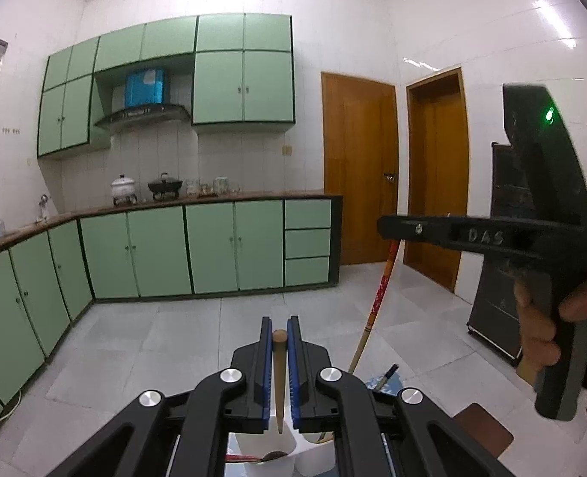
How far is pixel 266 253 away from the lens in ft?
6.584

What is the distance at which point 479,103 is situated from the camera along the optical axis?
1.498m

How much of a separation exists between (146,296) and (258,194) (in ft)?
4.073

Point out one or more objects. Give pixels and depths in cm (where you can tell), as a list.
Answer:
- black cart (493,299): 124.2 cm
- white two-cup holder (266,475): 22.8 cm
- brown wooden utensil handle (279,376)
- chopstick (377,303)

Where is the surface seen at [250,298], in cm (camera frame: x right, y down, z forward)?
(-34.0, 47.4, 201.6)

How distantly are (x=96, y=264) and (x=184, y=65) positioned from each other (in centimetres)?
185.5

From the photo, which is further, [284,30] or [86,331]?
[284,30]

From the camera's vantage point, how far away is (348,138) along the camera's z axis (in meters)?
2.495

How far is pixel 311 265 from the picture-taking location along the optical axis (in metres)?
2.115

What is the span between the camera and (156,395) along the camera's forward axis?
61mm

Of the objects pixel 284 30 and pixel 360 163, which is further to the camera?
pixel 360 163

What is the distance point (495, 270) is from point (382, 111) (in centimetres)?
203.1

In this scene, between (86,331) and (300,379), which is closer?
(300,379)

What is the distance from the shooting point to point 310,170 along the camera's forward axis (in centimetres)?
248.4

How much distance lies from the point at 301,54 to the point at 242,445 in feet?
9.436

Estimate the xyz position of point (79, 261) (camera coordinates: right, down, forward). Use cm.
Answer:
(-169.1, 15.0, 156.5)

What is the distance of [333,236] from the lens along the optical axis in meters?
2.094

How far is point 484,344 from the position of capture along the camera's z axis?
127.3 centimetres
